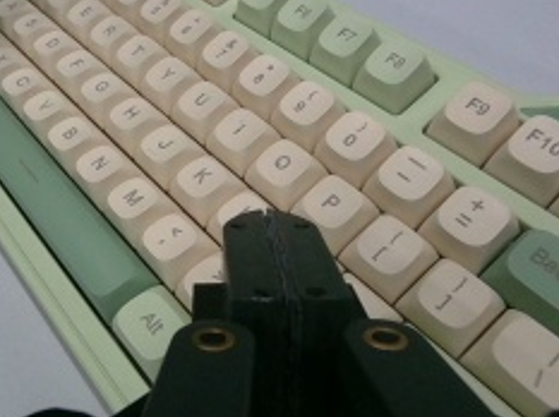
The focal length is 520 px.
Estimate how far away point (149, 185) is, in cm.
15.5
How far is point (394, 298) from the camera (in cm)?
12.6
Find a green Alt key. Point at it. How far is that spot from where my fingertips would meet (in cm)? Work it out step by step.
Where the fingertips would meet: at (261, 250), depth ~ 11.2 cm
Green Alt key: at (149, 324), depth ~ 13.1 cm
Ahead = object depth - fingertip depth = 13.1 - 11.2 = 1.9 cm
Right of the fingertips ~ -2.6 cm
Down from the fingertips ~ 2.0 cm
Total distance = sqrt(ahead**2 + right**2 + down**2) = sqrt(1.9**2 + (-2.6)**2 + 2.0**2) = 3.8 cm
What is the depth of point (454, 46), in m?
0.20
